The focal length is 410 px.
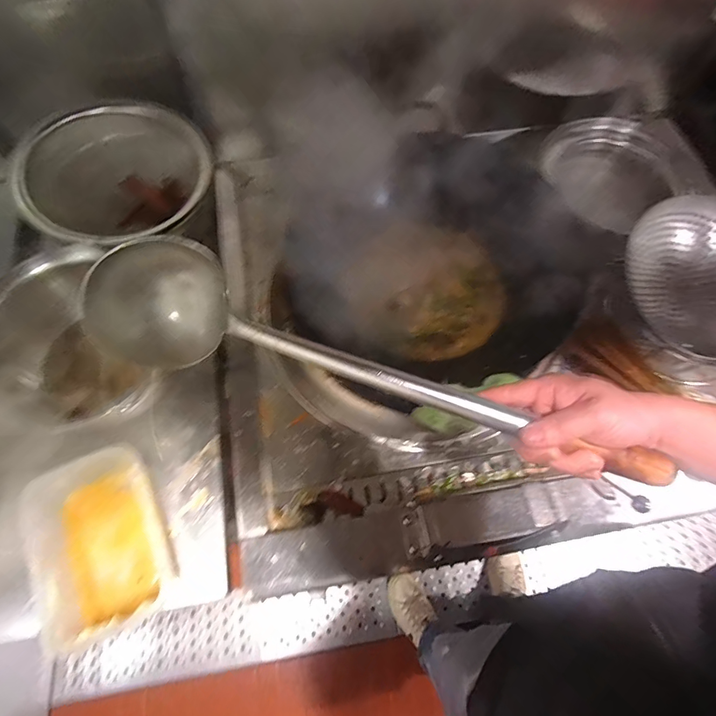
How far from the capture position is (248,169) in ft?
2.896

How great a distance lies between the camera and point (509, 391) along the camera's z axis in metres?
0.358

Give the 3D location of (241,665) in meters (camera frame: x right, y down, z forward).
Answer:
(-0.331, 0.870, 1.145)

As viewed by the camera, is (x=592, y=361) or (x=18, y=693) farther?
(x=18, y=693)

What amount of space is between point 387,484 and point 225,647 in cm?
91.7

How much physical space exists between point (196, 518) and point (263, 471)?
113 millimetres

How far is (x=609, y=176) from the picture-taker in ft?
2.984

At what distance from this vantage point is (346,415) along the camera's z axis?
0.683 metres

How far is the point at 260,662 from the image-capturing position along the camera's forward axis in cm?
115.2

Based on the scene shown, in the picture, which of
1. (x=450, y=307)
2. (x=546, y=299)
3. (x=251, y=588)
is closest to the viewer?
(x=251, y=588)

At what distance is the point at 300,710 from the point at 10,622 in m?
0.895

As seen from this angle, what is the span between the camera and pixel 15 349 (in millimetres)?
681

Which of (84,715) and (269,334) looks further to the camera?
(84,715)

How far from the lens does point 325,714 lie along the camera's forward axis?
1.117 m

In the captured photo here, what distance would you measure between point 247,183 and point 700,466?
891 millimetres

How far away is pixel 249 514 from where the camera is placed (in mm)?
581

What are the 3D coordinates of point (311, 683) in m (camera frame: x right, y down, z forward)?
(-0.134, 0.913, 1.138)

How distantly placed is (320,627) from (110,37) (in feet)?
4.765

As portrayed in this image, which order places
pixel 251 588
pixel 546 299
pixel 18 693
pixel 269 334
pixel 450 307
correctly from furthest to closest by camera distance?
pixel 18 693 > pixel 450 307 > pixel 546 299 > pixel 251 588 > pixel 269 334

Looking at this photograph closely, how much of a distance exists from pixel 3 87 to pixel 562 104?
1.132m

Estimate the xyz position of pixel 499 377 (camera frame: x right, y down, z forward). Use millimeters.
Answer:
(174, 25, 517)

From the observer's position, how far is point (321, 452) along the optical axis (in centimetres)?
65.9

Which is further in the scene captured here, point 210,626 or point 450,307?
point 210,626
